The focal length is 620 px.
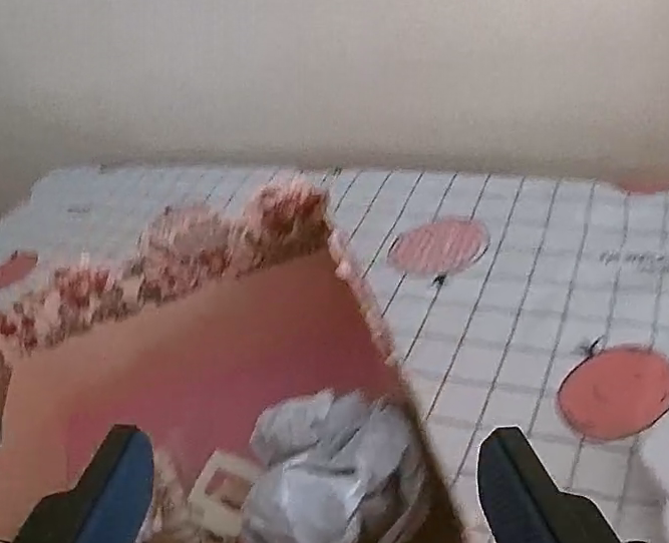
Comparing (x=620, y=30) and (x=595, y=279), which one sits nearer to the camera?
(x=595, y=279)

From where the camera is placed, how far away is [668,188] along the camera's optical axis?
0.420 meters

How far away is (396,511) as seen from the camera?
0.690 ft

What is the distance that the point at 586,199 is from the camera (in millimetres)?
436

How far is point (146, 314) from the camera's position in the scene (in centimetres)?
35.3

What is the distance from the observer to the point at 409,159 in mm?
598

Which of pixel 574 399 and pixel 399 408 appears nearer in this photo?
pixel 399 408

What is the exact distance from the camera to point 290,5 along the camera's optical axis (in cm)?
53.6

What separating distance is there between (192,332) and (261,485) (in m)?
0.174

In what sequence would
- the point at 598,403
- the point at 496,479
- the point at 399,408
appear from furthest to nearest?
1. the point at 598,403
2. the point at 399,408
3. the point at 496,479

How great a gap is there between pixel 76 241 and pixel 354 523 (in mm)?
503

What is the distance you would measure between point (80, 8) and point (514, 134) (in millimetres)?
521

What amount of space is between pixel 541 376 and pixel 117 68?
0.606 metres

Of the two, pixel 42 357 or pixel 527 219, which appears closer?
pixel 42 357

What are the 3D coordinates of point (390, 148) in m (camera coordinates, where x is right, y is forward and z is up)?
(0.056, 0.601, 0.121)

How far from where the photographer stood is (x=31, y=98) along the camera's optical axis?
31.90 inches

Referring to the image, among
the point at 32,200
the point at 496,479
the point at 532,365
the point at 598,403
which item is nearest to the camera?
the point at 496,479

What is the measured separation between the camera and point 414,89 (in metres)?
0.542

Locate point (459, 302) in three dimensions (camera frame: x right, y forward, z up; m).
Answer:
(0.082, 0.398, -0.020)

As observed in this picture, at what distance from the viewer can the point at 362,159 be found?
0.625 meters

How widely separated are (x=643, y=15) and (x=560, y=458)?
333 millimetres

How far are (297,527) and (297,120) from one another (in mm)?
500

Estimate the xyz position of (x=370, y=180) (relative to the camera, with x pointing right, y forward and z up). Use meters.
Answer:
(0.032, 0.534, 0.079)
